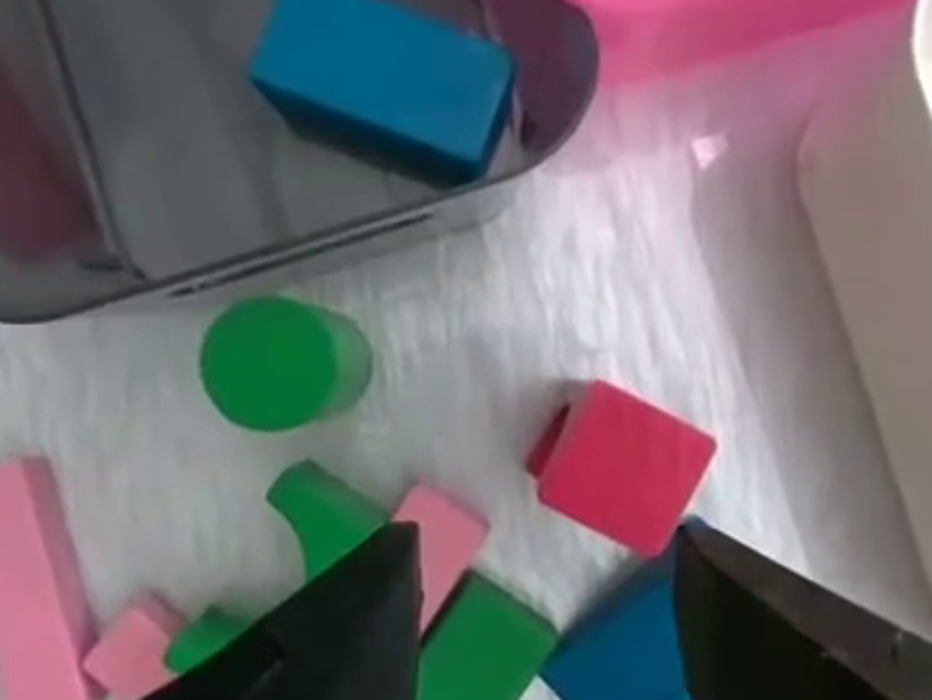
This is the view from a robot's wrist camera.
1. In the gripper frame, what is the left/right and up/down move toward the blue block? A rough figure will do.
Correction is 33 mm left and 63 mm up.
2. In the gripper frame, what is the left/right and up/down move toward the green cylinder? A rough figure will do.
Correction is 52 mm left and 4 mm up.
3. Is the gripper going to be short of the blue block even after moving 200 mm in the direction it points? (yes/no)
No.
4. if the hand moves 200 mm straight ahead, does it still fall short of the red cube
(yes/no)
No.
